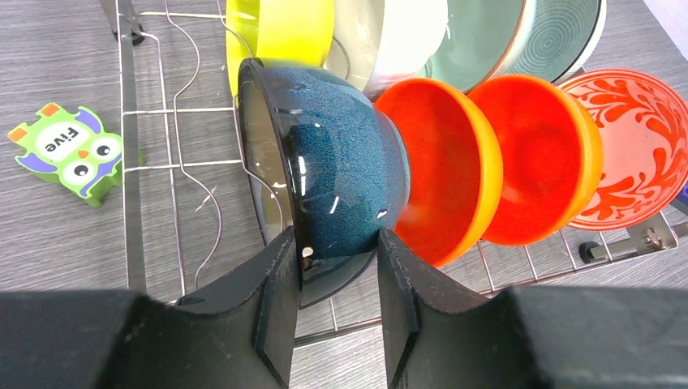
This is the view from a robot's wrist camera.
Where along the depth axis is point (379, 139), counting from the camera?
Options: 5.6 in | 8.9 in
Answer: 5.6 in
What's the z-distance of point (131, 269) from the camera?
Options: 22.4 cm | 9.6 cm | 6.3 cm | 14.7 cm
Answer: 22.4 cm
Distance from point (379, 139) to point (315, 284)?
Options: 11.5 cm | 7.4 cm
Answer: 7.4 cm
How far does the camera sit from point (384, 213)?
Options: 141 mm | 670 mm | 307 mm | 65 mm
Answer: 141 mm
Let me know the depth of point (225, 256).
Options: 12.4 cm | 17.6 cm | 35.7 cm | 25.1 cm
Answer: 25.1 cm
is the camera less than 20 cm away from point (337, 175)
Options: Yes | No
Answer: Yes
